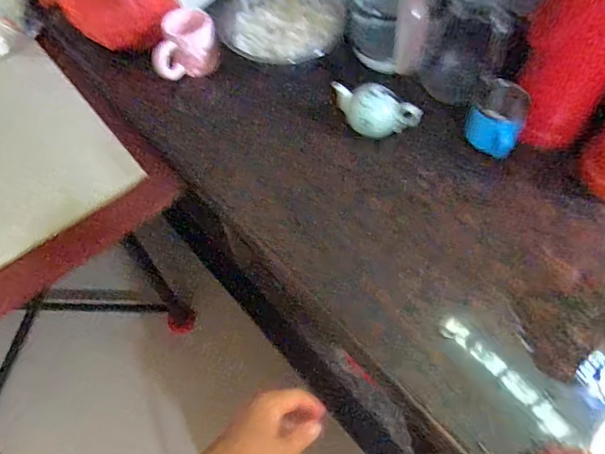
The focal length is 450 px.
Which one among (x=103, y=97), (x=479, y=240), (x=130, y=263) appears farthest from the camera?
(x=130, y=263)

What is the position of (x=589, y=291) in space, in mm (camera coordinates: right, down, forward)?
(390, 88, 619)

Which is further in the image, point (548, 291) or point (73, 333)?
point (73, 333)

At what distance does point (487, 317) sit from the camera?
0.638 metres

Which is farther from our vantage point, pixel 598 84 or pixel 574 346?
pixel 598 84

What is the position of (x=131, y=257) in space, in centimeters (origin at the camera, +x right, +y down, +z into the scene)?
(-51.8, 9.5, 136.2)

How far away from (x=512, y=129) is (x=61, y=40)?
93.9cm

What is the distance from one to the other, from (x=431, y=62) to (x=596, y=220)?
369 millimetres

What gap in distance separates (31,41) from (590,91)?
3.649ft

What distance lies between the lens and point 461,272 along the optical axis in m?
0.664

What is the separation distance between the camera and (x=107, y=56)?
94.4 cm

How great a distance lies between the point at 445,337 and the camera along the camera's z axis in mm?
638

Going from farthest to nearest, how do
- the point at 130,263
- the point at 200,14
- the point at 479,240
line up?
the point at 130,263
the point at 200,14
the point at 479,240

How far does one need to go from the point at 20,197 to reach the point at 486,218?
45.56 inches

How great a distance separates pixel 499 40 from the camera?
70.4 centimetres

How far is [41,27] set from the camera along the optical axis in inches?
40.54

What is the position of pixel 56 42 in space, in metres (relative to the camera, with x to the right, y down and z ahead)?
(-0.548, -0.408, 1.023)

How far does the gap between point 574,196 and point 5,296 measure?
0.910 meters

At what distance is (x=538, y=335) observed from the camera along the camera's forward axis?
24.00 inches

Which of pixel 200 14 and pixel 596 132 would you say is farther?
pixel 200 14

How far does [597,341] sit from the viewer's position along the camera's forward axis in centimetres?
59.2

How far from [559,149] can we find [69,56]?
0.996 metres

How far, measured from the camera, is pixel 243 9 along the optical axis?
899 mm
